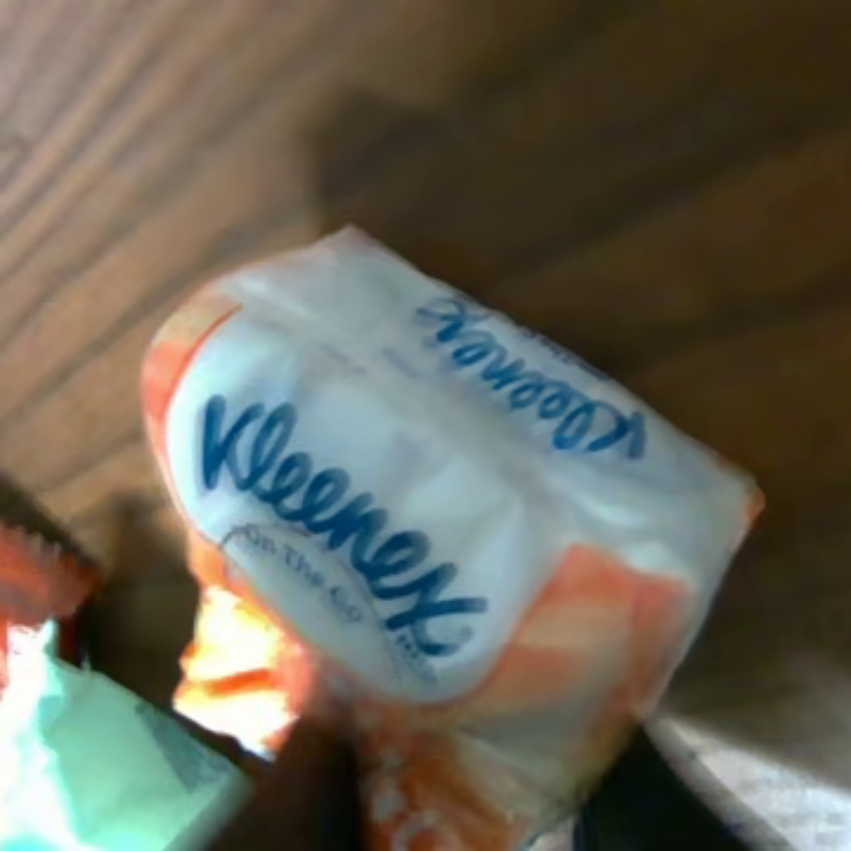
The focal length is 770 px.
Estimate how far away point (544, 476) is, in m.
0.069
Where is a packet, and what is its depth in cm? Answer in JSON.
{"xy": [466, 528], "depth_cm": 6.6}
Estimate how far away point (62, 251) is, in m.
0.126
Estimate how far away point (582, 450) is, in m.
0.071
